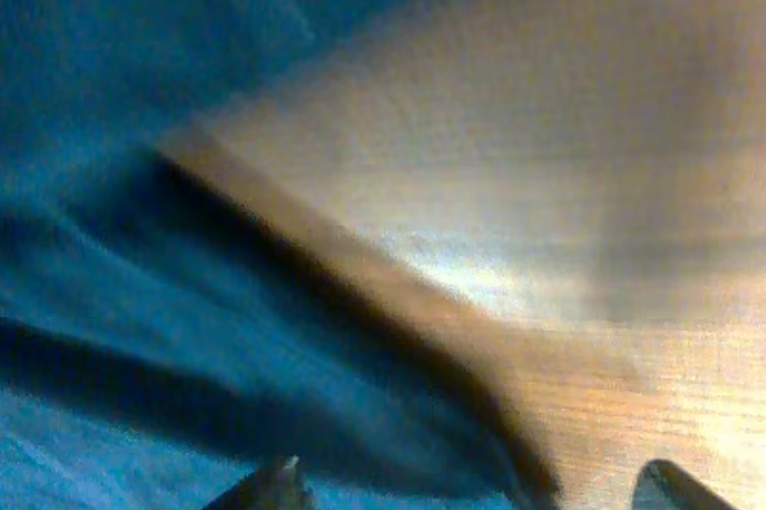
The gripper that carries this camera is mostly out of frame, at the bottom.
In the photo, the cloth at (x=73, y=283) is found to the left of the gripper.
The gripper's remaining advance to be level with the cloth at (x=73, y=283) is 8.7cm.
